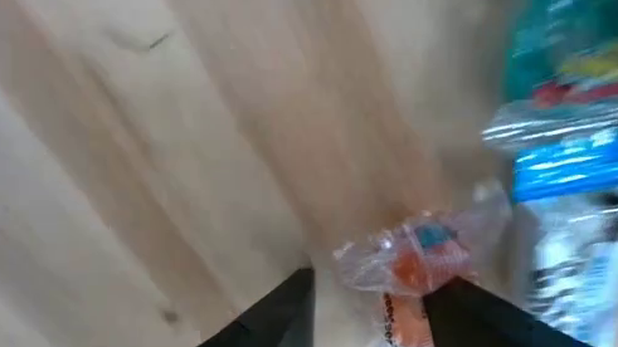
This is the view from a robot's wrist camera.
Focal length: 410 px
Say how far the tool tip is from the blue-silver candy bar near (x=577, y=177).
Roughly 2.1 inches.
